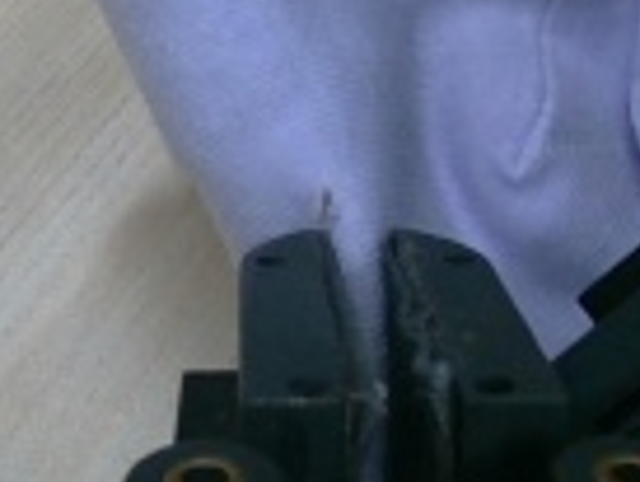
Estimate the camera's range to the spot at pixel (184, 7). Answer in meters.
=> 0.095 m.
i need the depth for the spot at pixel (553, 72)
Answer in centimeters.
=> 13.9 cm.
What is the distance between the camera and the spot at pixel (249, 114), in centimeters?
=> 9.5 cm.
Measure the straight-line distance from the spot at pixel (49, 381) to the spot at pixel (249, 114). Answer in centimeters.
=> 5.9 cm.
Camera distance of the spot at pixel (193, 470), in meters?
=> 0.068 m.
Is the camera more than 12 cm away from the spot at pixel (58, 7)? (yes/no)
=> Yes.
